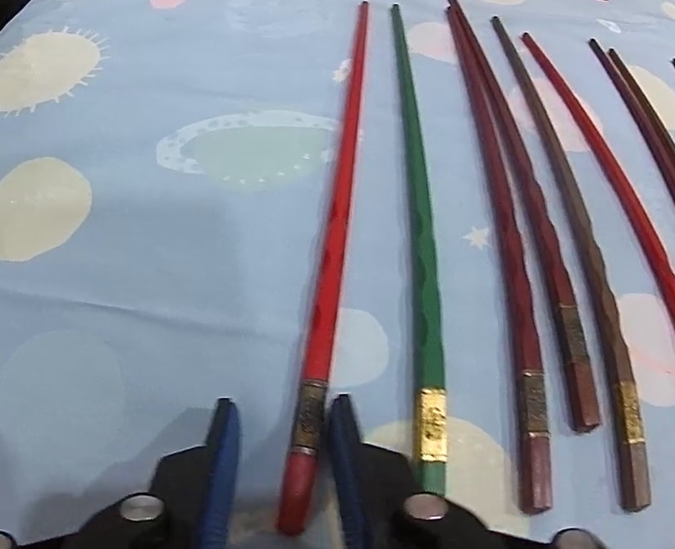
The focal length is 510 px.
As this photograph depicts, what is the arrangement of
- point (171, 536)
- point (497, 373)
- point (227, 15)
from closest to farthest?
point (171, 536) → point (497, 373) → point (227, 15)

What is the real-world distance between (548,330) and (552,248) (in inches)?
1.15

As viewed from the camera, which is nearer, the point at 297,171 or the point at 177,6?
the point at 297,171

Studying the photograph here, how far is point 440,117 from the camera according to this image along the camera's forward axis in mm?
193

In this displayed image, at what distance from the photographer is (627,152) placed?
0.646 ft

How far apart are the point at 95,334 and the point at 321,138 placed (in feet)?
0.342

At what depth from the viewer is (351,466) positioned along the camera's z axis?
0.092m

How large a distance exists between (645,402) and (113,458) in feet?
0.523

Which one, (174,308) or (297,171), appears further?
(297,171)

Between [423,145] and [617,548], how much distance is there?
15.2cm

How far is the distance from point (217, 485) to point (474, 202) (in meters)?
0.128

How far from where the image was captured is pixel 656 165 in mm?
196

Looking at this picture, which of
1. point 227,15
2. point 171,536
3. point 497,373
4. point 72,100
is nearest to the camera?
point 171,536

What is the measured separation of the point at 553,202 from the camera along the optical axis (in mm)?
176

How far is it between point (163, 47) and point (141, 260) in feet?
0.388

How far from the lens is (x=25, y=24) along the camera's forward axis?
218mm

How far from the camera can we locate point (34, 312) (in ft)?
0.441

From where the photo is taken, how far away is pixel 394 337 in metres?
0.142

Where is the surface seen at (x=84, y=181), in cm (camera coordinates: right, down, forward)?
(-8.9, -3.4, 16.2)

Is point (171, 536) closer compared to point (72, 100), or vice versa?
point (171, 536)

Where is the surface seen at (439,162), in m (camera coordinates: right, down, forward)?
(0.038, -0.041, 0.180)

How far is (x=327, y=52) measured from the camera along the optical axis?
0.689 feet

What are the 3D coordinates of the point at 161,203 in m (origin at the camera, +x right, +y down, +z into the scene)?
(-0.058, -0.024, 0.160)
